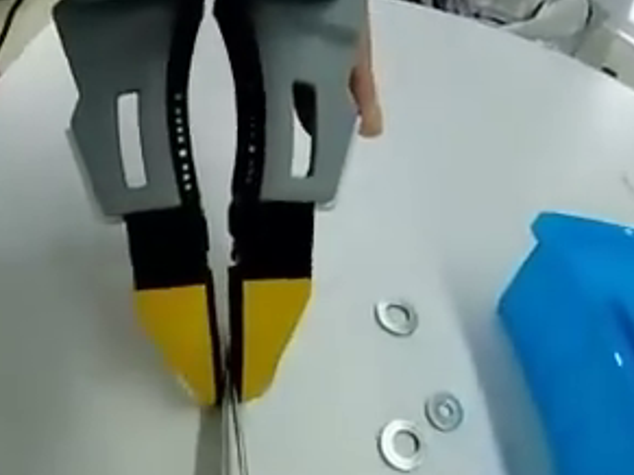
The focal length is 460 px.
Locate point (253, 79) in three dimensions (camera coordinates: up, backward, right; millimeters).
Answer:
(43, -120, -16)

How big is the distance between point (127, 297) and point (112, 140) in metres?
0.081

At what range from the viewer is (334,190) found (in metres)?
0.129

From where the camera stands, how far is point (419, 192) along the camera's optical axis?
0.264 m

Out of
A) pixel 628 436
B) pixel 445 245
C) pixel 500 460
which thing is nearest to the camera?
pixel 628 436

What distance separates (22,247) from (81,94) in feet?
0.354

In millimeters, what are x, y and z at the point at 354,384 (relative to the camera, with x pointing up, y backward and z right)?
(-53, -164, 15)

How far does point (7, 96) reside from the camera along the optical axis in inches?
10.63

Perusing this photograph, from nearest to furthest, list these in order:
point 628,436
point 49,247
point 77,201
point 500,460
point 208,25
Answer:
point 628,436 < point 500,460 < point 49,247 < point 77,201 < point 208,25

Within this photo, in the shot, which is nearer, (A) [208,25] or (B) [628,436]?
(B) [628,436]

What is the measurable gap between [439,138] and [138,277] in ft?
0.850

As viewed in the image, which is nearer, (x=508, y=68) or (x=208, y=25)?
(x=208, y=25)

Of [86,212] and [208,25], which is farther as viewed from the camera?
[208,25]

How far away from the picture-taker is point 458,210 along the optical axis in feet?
0.858

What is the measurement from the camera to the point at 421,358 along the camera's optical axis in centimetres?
17.9

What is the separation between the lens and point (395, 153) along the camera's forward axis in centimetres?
29.0

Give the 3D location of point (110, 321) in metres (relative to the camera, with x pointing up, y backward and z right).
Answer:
(-0.031, -0.160, -0.078)

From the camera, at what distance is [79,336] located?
151mm

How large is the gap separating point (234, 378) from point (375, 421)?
5.5 centimetres

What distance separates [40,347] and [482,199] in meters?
0.253

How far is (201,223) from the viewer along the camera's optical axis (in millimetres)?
120

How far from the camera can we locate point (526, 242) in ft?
0.840

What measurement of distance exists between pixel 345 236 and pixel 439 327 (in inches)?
2.45
